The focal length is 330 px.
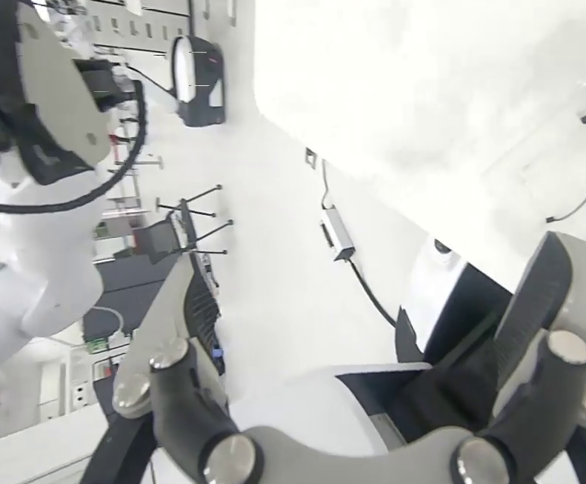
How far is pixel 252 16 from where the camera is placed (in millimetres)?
2167

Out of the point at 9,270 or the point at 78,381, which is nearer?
the point at 9,270

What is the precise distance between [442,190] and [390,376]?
1.390ft

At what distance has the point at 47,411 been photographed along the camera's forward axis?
5284 millimetres

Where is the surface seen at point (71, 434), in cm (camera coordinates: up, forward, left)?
(-236.0, 482.7, 261.3)

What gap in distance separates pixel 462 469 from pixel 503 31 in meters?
0.274

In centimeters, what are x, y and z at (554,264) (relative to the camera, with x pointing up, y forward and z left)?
(-0.6, 7.3, -6.7)

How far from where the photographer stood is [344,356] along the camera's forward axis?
6.254ft

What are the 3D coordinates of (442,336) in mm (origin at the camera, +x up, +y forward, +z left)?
(-216, 702, -343)

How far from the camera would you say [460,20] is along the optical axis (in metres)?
0.236

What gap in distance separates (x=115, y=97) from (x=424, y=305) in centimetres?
72.4

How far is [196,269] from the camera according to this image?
11.5 cm

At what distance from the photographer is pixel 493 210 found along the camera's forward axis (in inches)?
9.35

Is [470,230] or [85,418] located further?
[85,418]

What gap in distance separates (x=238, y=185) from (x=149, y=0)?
172.8 centimetres

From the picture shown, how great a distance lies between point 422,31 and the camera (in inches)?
10.67

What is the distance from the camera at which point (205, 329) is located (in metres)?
0.105

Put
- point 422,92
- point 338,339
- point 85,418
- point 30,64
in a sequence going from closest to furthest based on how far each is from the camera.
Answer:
point 30,64, point 422,92, point 338,339, point 85,418

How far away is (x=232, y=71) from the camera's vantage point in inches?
105.67

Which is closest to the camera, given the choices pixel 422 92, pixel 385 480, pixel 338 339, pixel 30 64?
pixel 385 480

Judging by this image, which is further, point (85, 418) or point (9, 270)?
point (85, 418)

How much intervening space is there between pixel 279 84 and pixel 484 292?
546mm

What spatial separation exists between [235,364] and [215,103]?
10.350ft
